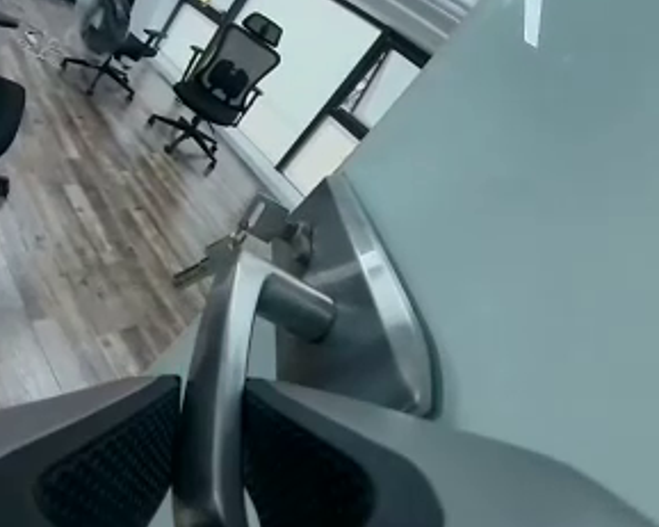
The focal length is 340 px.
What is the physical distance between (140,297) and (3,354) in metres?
0.593

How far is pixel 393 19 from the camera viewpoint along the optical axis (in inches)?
94.28

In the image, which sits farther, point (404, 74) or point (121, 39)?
point (404, 74)

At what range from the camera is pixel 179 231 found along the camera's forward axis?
1.697m

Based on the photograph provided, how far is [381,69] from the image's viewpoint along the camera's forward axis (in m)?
2.647

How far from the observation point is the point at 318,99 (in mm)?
2836

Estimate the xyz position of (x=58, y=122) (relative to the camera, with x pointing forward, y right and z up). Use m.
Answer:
(1.428, -1.514, 0.799)

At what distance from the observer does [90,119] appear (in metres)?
1.667

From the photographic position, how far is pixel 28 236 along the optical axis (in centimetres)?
97.6

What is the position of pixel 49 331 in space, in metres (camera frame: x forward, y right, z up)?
(0.879, -0.891, -0.265)

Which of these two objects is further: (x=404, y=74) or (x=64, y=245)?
(x=404, y=74)

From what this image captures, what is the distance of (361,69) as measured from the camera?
266.7 cm

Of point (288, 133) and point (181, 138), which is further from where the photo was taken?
point (288, 133)

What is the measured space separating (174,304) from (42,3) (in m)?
3.704

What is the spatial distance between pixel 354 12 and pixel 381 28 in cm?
29.4

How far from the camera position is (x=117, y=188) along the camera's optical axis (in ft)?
4.999

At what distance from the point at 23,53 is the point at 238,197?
1.990 meters
